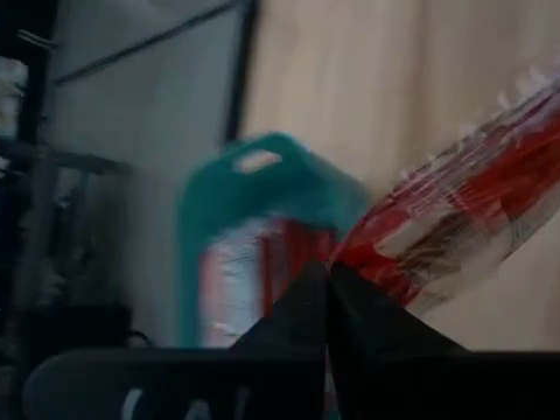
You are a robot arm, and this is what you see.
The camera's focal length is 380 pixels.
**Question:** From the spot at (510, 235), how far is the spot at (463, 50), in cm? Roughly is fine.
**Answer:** roughly 27 cm

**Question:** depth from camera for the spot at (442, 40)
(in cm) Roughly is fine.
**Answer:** 34 cm from the camera.

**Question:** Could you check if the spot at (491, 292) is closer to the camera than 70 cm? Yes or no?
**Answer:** yes

